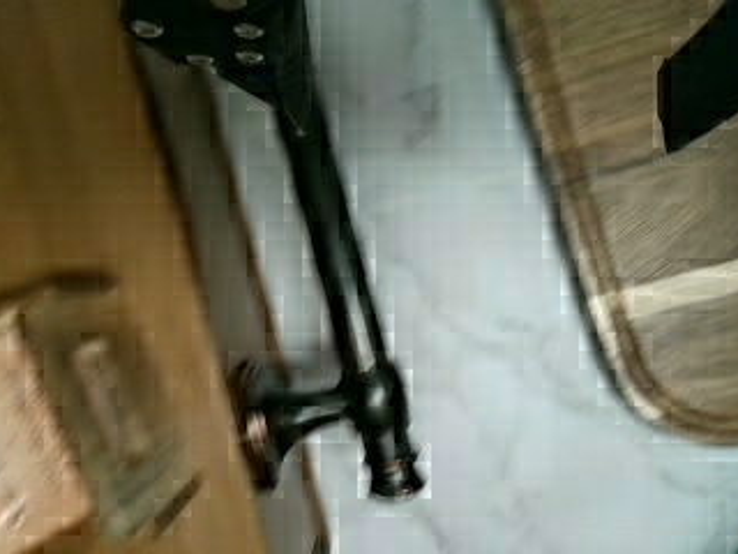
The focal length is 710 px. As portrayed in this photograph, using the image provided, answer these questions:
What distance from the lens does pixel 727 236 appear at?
0.346 metres

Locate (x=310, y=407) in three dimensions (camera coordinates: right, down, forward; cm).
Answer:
(-2.4, 5.2, 28.5)

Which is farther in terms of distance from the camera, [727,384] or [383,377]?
[727,384]

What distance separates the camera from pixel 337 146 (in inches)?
14.38

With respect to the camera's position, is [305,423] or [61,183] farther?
[305,423]

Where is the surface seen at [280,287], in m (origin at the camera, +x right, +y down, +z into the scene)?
(-0.046, 0.005, 0.368)

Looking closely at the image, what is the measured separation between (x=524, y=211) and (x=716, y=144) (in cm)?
9.2

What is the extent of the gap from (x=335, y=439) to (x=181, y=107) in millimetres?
185

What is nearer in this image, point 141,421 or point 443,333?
point 141,421

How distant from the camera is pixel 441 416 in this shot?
14.58 inches

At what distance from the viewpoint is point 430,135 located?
363 mm

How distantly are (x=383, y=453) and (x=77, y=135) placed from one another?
0.166 metres

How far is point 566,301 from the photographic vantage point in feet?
1.193

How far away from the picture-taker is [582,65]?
1.134 feet

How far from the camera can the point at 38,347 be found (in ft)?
0.601

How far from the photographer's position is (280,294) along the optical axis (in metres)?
0.368

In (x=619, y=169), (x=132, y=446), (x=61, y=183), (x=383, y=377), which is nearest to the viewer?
(x=132, y=446)

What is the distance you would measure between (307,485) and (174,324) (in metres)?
0.145

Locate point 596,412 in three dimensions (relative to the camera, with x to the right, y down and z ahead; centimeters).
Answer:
(11.5, 6.8, 36.7)

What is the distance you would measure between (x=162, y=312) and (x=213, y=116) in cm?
13.8

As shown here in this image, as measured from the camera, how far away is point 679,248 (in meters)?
0.347

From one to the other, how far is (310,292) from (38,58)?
0.571ft

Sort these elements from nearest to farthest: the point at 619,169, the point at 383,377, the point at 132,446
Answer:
the point at 132,446
the point at 383,377
the point at 619,169
